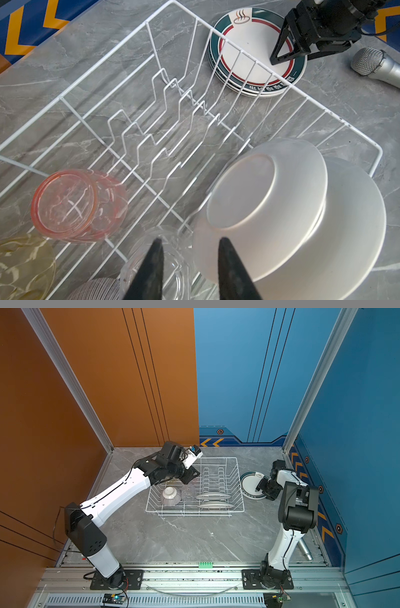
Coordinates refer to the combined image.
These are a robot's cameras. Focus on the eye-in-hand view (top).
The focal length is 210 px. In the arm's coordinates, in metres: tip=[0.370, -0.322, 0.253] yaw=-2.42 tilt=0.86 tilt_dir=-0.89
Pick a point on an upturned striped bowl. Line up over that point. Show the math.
Upturned striped bowl: at (89, 298)
Spot straight below the gripper: (181, 233)
Error right in the picture ≈ -0.102 m
Error up in the picture ≈ -0.058 m
Picture right, in the arm's axes = (cos(yaw), sin(yaw)) = (cos(-2.42), sin(-2.42)) = (-0.751, -0.661)
Picture up, in the arm's axes = (-sin(yaw), cos(yaw)) = (0.661, -0.751)
Move = error right × picture right + error up × picture up = -0.102 × (-0.751, -0.661) + (-0.058) × (0.661, -0.751) = (0.038, 0.111) m
Target = tip + move = (0.370, -0.322) + (0.038, 0.111) = (0.408, -0.211) m
Length of the move = √(0.038² + 0.111²) = 0.117 m
Lined up before moving (within 0.02 m)? 0.117 ≥ 0.02, so no
